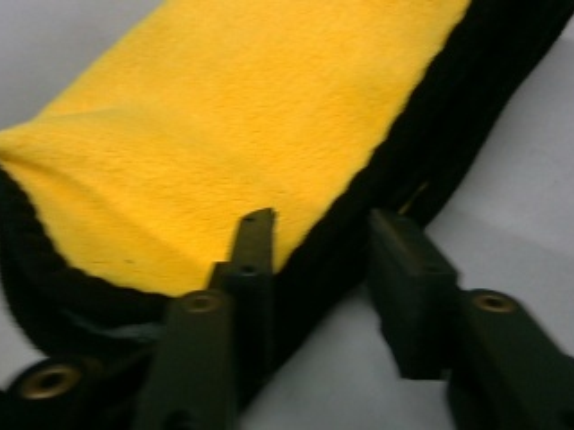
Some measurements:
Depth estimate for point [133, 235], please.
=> 11.6cm.
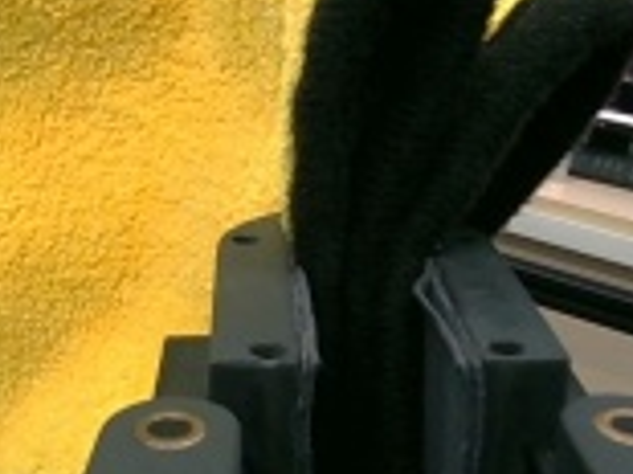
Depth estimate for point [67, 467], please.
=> 11.5cm.
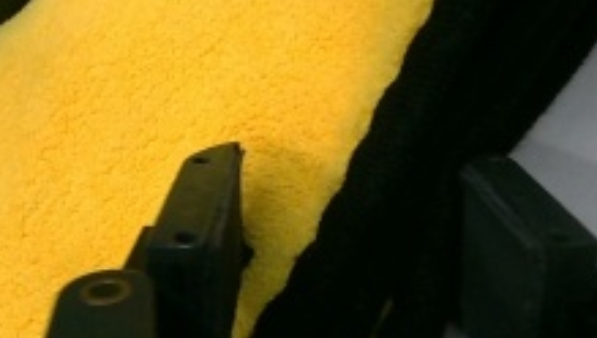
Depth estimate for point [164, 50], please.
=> 13.1cm.
